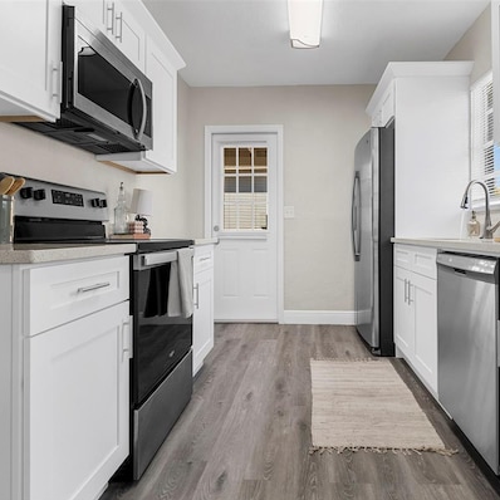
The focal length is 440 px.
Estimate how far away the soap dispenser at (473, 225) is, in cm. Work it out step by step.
Edges: (474, 210), (474, 237)
True size: about 19.3 cm
Size in pixels = 237 - 210 = 27 px
Depth = focal length * true size / size in pixels = 440 * 19.3 / 27 = 314.5 cm
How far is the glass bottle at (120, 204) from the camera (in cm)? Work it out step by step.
Edges: (122, 181), (118, 234)
True size: about 35.3 cm
Size in pixels = sqrt((122 - 118)^2 + (234 - 181)^2) = 53 px
Depth = focal length * true size / size in pixels = 440 * 35.3 / 53 = 293.1 cm
